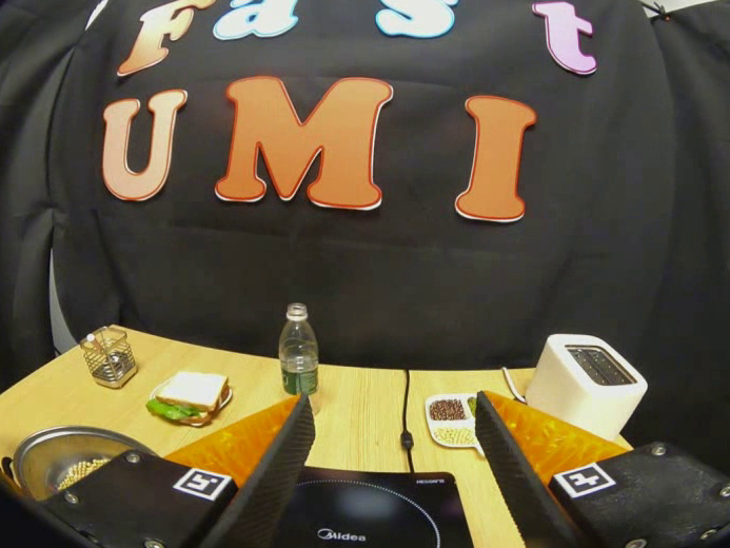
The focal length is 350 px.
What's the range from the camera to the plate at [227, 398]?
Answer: Estimated at 552 millimetres.
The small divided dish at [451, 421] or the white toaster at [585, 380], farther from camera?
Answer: The small divided dish is more distant.
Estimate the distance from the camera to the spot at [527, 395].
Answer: Somewhere near 571 millimetres.
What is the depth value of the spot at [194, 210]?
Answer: About 711 millimetres.
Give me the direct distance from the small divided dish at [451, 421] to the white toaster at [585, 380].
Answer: It's about 240 millimetres.
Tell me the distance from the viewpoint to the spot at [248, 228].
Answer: It's 720 millimetres away.
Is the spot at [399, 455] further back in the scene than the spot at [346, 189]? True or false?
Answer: False
